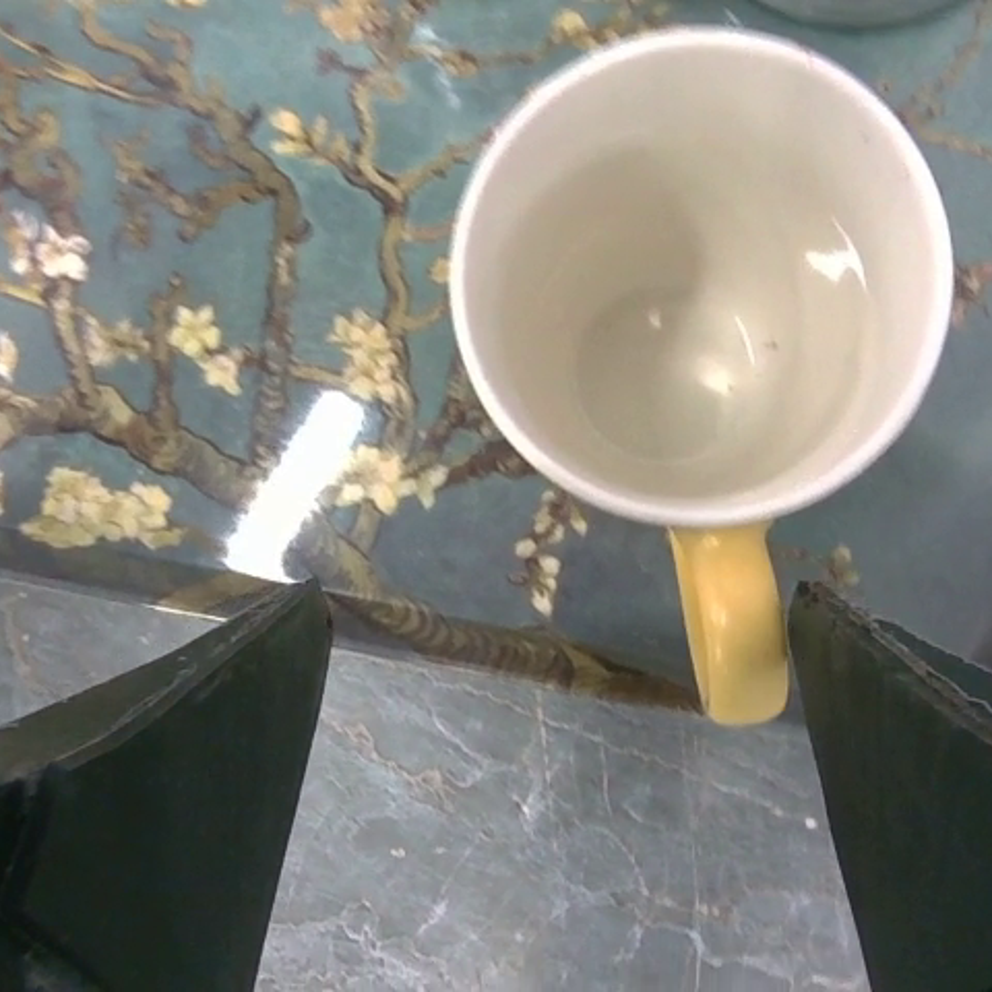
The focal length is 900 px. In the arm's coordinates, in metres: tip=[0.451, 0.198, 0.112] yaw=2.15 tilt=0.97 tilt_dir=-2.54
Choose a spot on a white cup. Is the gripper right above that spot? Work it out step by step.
White cup: at (701, 257)
Where the gripper would land: (573, 589)
Offset right in the image ≈ 0.032 m
Offset up in the image ≈ 0.080 m
Image right, in the arm's axes = (cos(yaw), sin(yaw)) = (cos(2.15), sin(2.15)) = (-0.547, 0.837)
Image up, in the arm's axes = (-sin(yaw), cos(yaw)) = (-0.837, -0.547)
Move = offset right × image right + offset up × image up = 0.032 × (-0.547, 0.837) + 0.080 × (-0.837, -0.547) = (-0.084, -0.017) m
Goal = tip + move = (0.451, 0.198) + (-0.084, -0.017) = (0.367, 0.181) m
Length of the move = √((-0.084)² + (-0.017)²) = 0.086 m
Lined up (within 0.02 m)? 0.086 ≥ 0.02, so no
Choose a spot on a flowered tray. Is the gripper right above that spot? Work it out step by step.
Flowered tray: at (75, 215)
Where the gripper would land: (573, 589)
Offset right in the image ≈ -0.143 m
Offset up in the image ≈ 0.108 m
Image right, in the arm's axes = (cos(yaw), sin(yaw)) = (cos(2.15), sin(2.15)) = (-0.547, 0.837)
Image up, in the arm's axes = (-sin(yaw), cos(yaw)) = (-0.837, -0.547)
Move = offset right × image right + offset up × image up = -0.143 × (-0.547, 0.837) + 0.108 × (-0.837, -0.547) = (-0.012, -0.179) m
Goal = tip + move = (0.451, 0.198) + (-0.012, -0.179) = (0.439, 0.019) m
Length of the move = √((-0.012)² + (-0.179)²) = 0.179 m
Lined up (within 0.02 m)? 0.179 ≥ 0.02, so no
